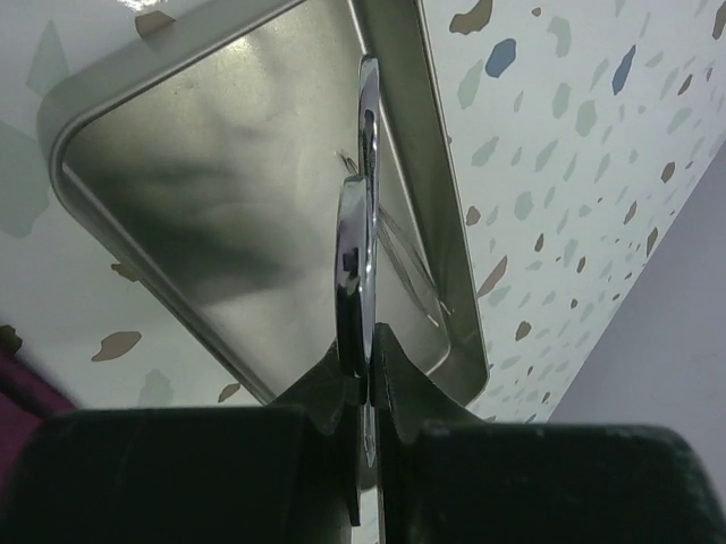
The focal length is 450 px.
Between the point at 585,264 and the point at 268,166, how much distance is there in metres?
0.245

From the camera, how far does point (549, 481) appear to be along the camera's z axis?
3.1 cm

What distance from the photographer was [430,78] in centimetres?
11.7

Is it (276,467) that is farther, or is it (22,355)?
(22,355)

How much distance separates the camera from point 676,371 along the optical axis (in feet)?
1.253

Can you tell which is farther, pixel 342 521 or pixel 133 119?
pixel 133 119

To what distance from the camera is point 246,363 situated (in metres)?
0.165

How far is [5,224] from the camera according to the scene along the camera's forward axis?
10.0 cm

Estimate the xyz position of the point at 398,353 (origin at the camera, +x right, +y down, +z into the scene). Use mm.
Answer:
(7, 19, 114)

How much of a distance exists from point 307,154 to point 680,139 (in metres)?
0.274

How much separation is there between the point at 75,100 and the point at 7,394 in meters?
0.079

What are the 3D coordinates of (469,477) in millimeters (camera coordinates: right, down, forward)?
(7, 14, 31)

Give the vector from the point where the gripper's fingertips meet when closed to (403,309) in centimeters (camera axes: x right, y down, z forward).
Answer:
(1.6, -0.4, 5.4)

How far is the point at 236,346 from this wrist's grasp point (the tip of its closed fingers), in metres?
0.048

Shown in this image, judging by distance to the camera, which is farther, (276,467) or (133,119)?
(133,119)

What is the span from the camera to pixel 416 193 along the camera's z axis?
16.7cm

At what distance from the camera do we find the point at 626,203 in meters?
0.290

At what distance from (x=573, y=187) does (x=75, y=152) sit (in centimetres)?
22.5

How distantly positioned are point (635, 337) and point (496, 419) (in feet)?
0.540

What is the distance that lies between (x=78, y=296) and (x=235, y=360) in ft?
0.190

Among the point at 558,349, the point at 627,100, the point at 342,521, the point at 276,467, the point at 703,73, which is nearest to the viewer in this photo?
the point at 276,467

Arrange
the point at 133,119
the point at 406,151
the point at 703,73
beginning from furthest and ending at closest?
the point at 703,73, the point at 406,151, the point at 133,119

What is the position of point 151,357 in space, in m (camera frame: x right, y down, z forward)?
(-0.070, 0.025, 0.141)

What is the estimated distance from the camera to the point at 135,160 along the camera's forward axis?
109 millimetres

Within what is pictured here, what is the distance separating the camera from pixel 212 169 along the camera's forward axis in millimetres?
121

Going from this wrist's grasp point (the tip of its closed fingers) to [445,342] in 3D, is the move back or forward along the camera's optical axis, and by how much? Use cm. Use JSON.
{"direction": "forward", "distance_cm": 8.7}

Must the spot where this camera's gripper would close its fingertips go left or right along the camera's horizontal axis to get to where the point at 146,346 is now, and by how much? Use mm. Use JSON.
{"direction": "left", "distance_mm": 69}
